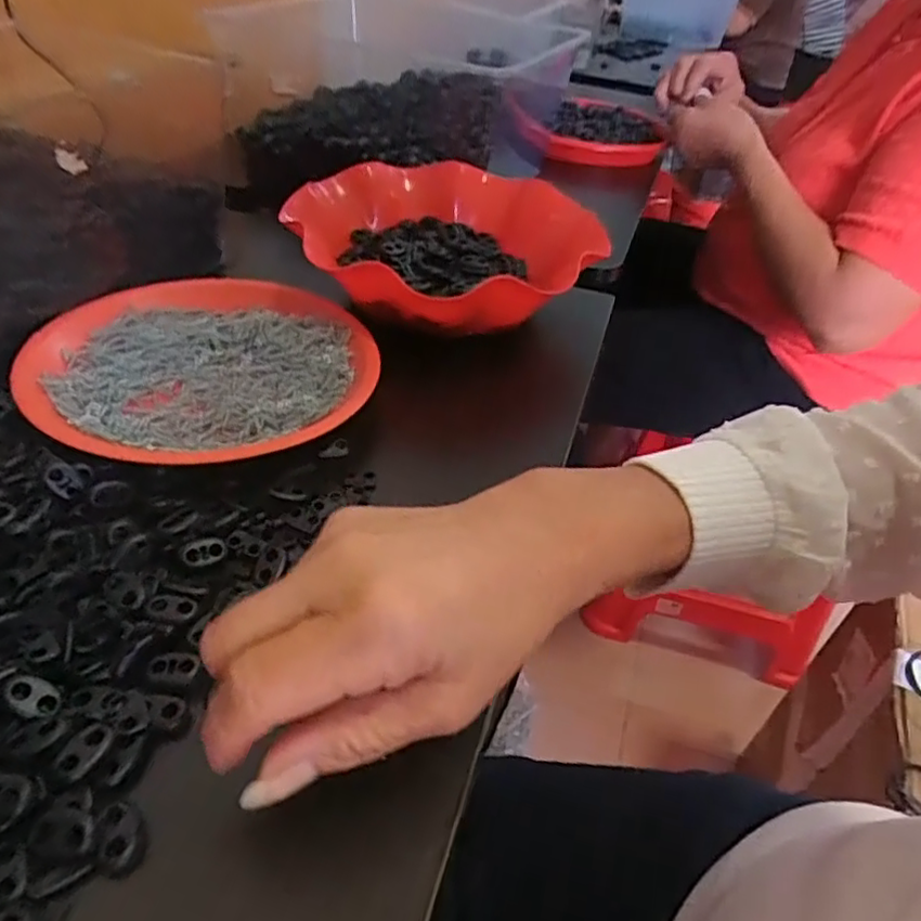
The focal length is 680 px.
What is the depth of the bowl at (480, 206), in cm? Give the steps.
Endpoints: (290, 195), (599, 260)
Actual span ≈ 23.9 cm
Span in pixels = √((599 - 290)² + (260 - 195)²) = 316 px
Depth = focal length · actual span / span in pixels = 680 · 23.9 / 316 = 51.4 cm
